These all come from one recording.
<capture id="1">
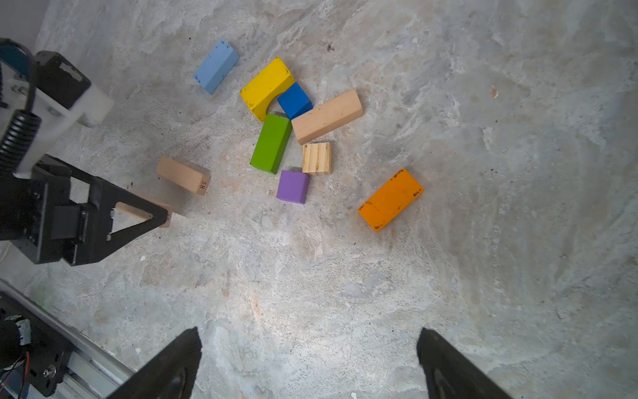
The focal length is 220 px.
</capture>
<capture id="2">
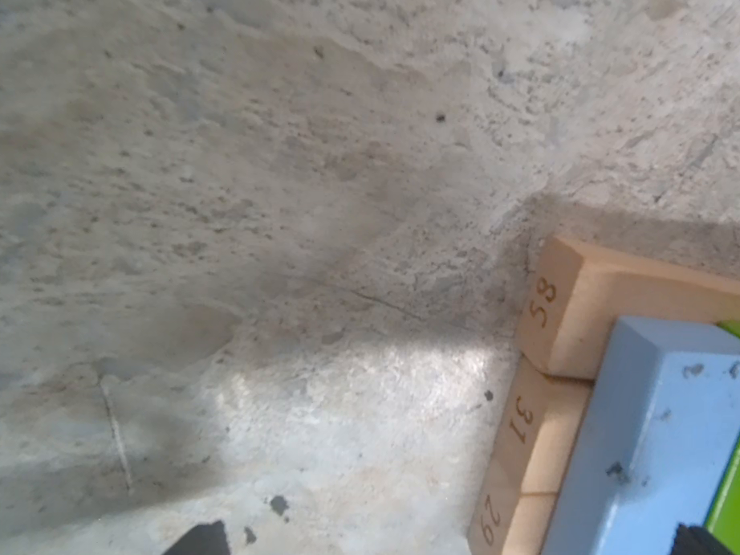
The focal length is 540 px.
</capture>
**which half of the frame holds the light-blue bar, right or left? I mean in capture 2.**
right

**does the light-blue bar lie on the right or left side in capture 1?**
left

